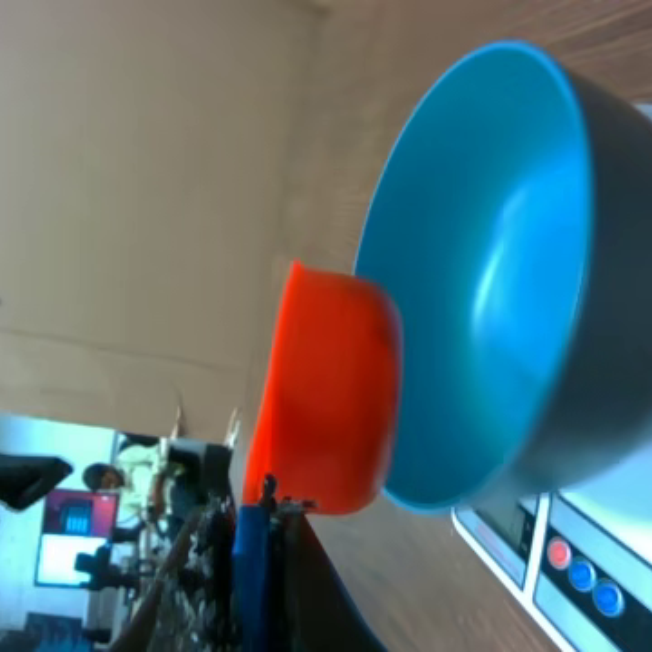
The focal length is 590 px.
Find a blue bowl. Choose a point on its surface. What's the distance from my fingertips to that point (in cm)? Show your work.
Where the fingertips would meet: pixel (266, 539), depth ≈ 9.5 cm
Blue bowl: pixel (535, 223), depth ≈ 25.6 cm
Ahead = object depth - fingertip depth = 25.6 - 9.5 = 16.1 cm
Right of the fingertips ≈ 11.7 cm
Down from the fingertips ≈ -7.8 cm
Distance = √(ahead² + right² + down²) = √(16.1² + 11.7² + (-7.8)²) = 21.4 cm
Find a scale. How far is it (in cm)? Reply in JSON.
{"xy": [620, 555], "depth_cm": 21.3}
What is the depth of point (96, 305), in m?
1.01
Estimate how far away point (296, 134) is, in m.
0.96
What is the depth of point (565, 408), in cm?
14.9
